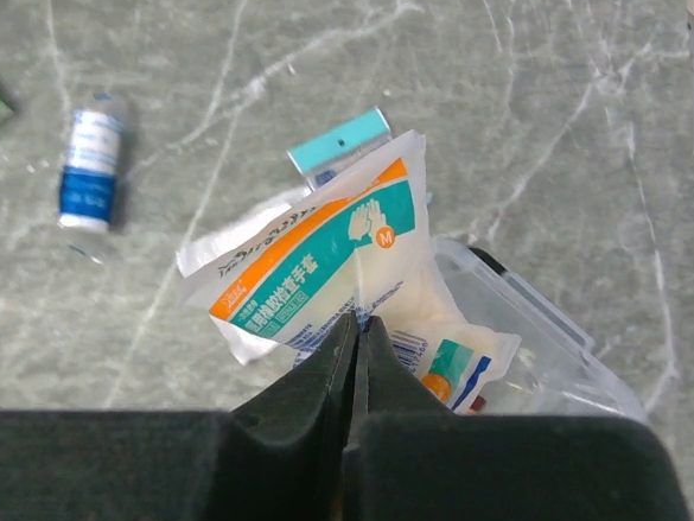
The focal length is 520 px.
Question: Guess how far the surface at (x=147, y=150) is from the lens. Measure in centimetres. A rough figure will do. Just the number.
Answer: 40

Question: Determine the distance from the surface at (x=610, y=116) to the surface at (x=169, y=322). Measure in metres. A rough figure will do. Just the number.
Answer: 0.39

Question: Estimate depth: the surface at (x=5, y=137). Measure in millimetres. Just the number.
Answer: 393

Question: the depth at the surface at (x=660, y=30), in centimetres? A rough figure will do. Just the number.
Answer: 43

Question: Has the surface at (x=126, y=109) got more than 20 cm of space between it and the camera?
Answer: yes

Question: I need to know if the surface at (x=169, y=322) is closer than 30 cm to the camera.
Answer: no

